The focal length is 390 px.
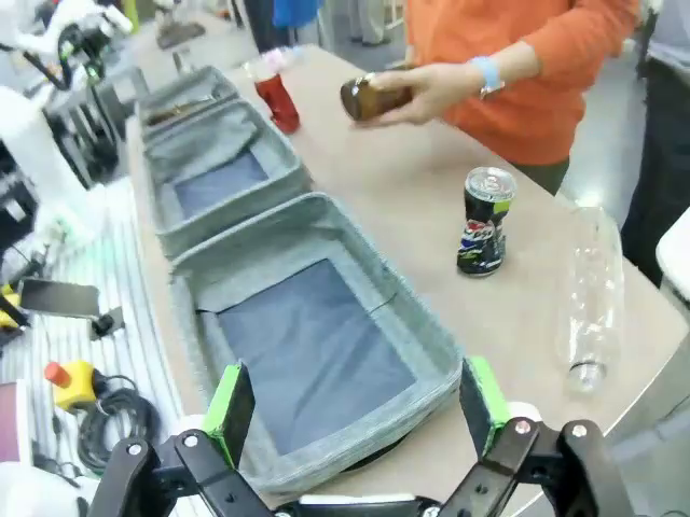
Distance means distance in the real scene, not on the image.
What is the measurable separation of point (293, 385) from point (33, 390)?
61.8 centimetres

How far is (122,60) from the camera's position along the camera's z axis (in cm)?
185.9

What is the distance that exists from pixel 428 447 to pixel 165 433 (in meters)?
0.410

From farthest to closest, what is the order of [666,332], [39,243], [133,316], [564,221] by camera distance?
[39,243], [133,316], [564,221], [666,332]

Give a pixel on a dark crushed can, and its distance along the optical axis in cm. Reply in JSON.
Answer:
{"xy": [483, 220], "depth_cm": 40.5}

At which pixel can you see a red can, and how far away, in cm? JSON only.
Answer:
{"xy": [276, 95], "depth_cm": 67.3}

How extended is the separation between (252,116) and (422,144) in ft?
1.012

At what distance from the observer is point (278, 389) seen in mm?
404

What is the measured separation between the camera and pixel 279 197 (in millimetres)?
504

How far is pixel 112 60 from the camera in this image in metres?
1.939

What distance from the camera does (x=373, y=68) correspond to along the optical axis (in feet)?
9.460

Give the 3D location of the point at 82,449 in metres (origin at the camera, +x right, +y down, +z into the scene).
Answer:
(-0.429, 0.298, 0.484)

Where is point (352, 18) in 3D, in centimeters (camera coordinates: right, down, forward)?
(5.4, -246.3, 335.6)

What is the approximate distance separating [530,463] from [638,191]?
4.178 ft

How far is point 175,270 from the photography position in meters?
0.429

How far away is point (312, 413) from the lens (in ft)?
1.255

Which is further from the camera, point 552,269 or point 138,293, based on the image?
point 138,293

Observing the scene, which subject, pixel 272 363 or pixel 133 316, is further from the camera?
pixel 133 316

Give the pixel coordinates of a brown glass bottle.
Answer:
[372,97]

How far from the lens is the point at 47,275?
79.1 cm
